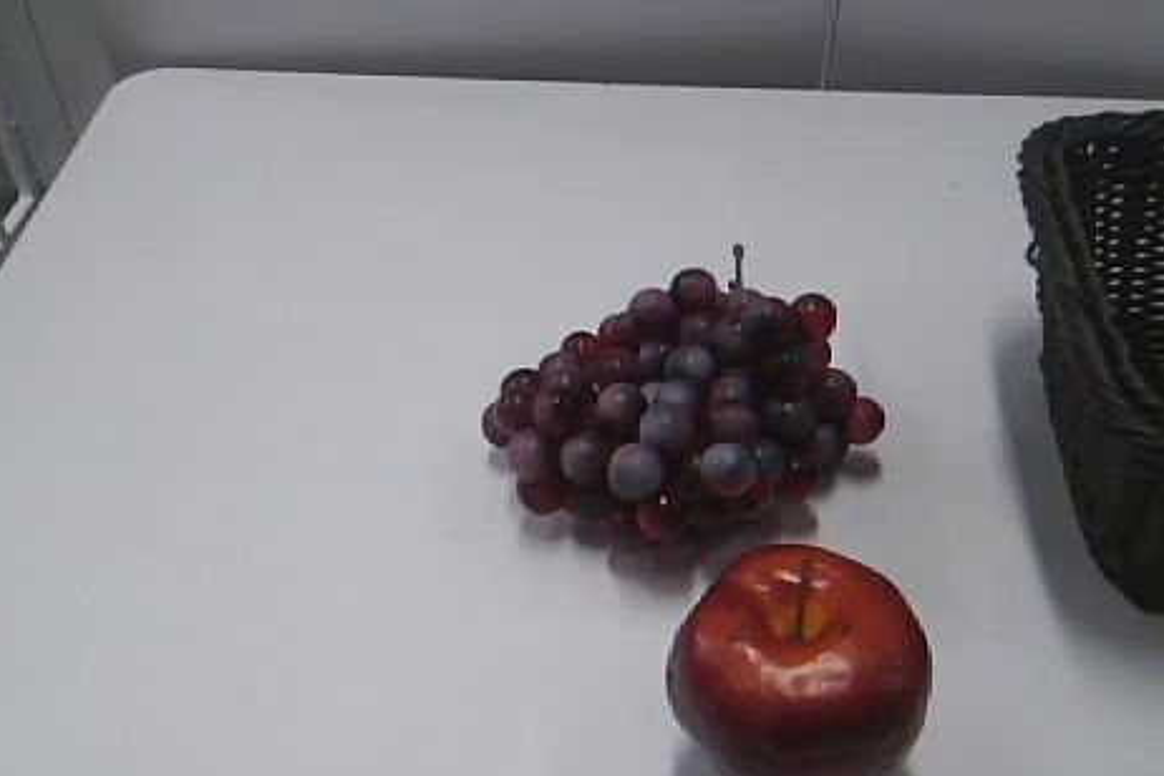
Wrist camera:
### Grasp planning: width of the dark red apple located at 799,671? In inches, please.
Best guess: 2.7in.

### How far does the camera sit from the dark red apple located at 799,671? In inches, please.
That's 12.4in.

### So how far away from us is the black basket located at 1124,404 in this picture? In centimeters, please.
The camera is 35.5cm from the black basket located at 1124,404.

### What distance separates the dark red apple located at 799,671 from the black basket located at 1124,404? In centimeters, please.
Roughly 12.8cm.

